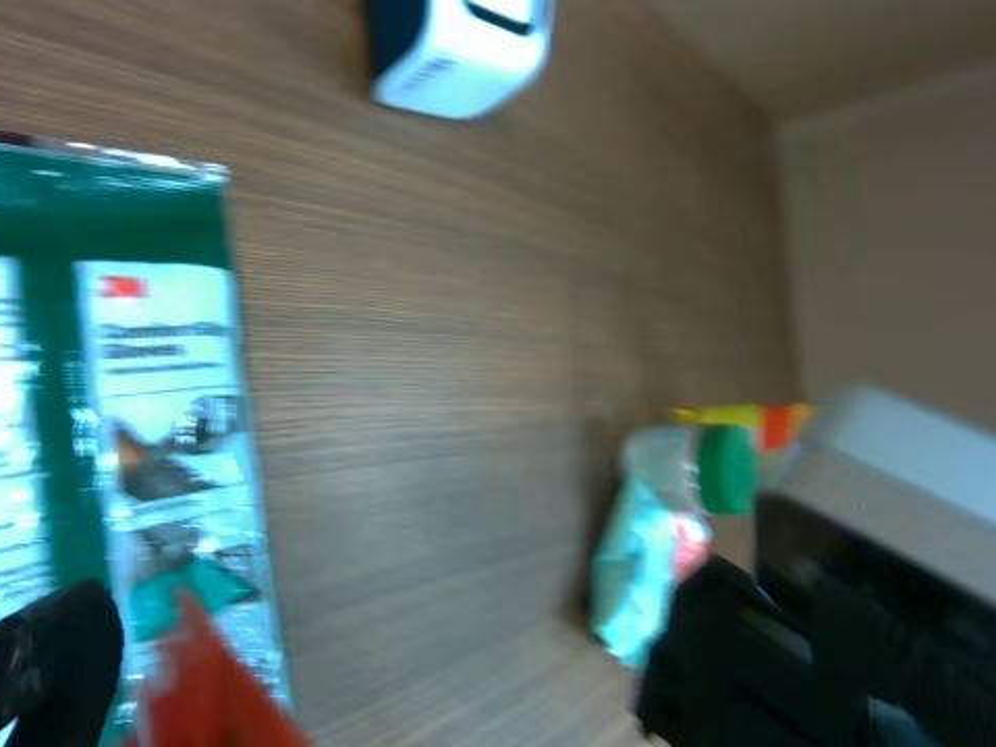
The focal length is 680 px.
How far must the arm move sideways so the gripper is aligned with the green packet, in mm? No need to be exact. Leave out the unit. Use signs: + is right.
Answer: -135
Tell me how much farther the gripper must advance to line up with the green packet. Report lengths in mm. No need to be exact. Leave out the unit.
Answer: 103
